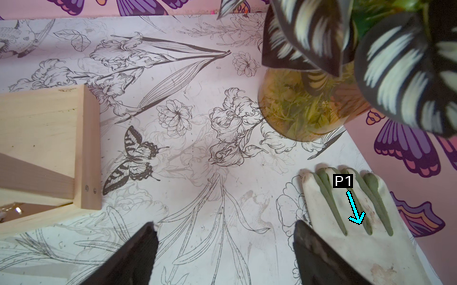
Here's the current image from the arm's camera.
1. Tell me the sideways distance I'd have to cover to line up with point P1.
Roughly 18.4 cm to the right.
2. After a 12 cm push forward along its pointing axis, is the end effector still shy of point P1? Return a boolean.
false
